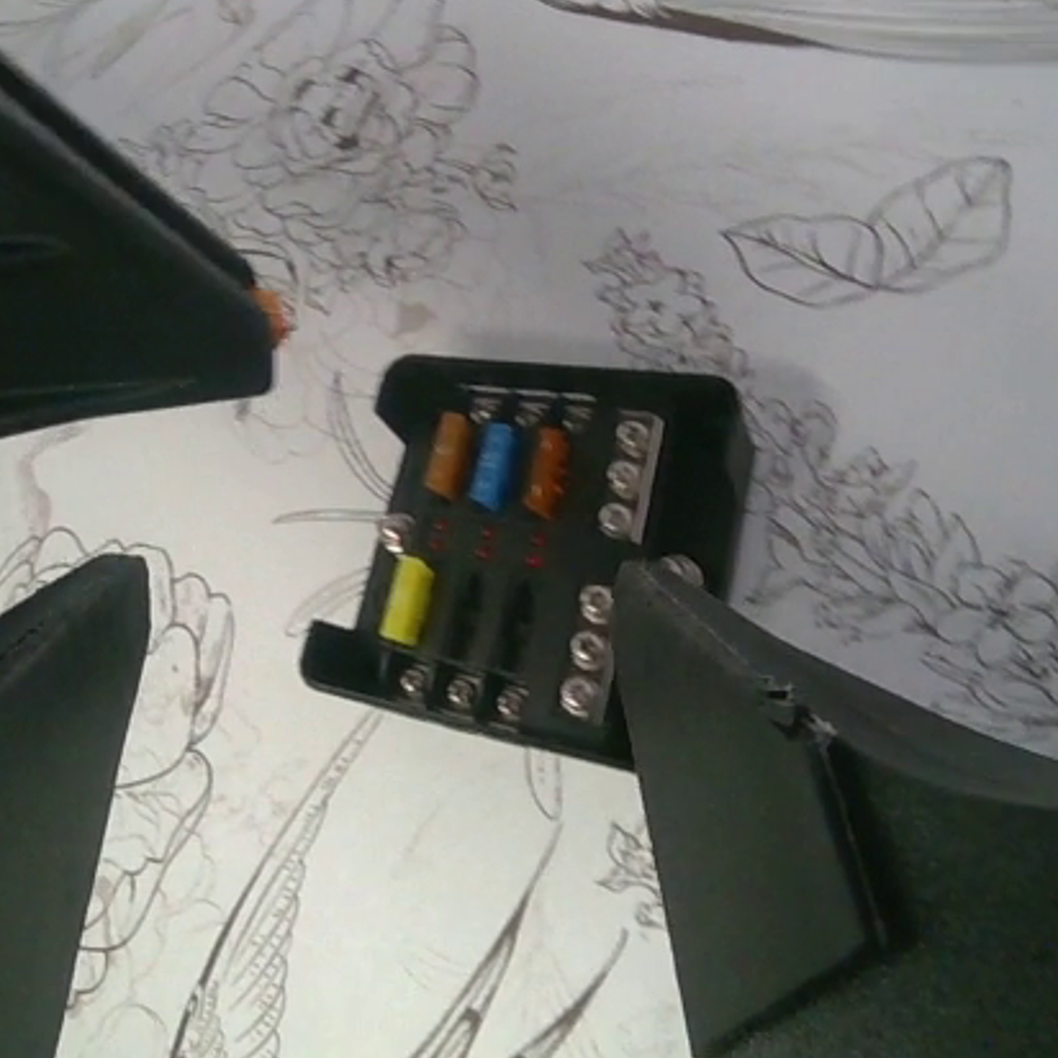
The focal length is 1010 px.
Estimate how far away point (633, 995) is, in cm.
21.1
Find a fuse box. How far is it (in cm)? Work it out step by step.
Pixel: (540, 548)
Edges: (485, 733), (582, 368)
Size in the image = √((582 − 485)² + (733 − 368)²) = 378 px
Real size ≈ 8.6 cm
Depth = focal length × real size / size in the image = 1010 × 8.6 / 378 = 23.0 cm
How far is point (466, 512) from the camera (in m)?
0.238
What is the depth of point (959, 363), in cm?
22.8
